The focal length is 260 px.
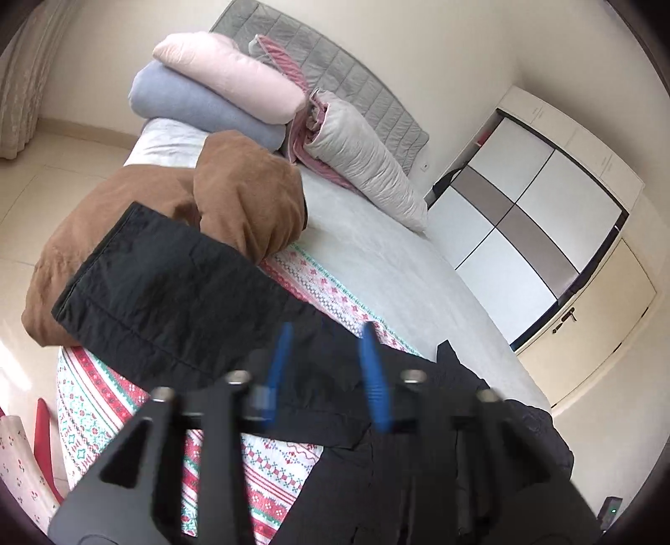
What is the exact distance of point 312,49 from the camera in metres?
1.06

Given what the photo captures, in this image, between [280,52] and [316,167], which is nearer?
[280,52]

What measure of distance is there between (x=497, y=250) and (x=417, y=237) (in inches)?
44.20

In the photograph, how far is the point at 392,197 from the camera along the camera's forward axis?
1.32 m

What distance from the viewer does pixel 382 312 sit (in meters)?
0.58

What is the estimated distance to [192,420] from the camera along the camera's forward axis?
0.07 m

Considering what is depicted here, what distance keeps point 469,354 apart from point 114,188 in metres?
1.00

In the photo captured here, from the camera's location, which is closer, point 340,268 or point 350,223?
point 340,268

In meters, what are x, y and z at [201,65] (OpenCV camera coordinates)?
(-0.387, -0.635, 0.548)

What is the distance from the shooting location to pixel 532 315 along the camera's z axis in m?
1.64

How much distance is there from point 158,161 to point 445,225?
8.230 feet

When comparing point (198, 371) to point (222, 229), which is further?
point (222, 229)

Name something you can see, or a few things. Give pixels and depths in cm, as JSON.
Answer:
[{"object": "wardrobe", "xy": [524, 222], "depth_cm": 181.0}, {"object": "brown garment", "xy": [235, 197], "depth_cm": 33.1}]

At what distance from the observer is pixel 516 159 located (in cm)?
189.1

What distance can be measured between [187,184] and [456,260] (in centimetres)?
239.3

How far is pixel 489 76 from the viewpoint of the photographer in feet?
5.22

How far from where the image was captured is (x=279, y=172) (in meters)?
0.44

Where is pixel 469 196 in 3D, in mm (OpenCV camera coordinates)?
(1444, -726, 2245)
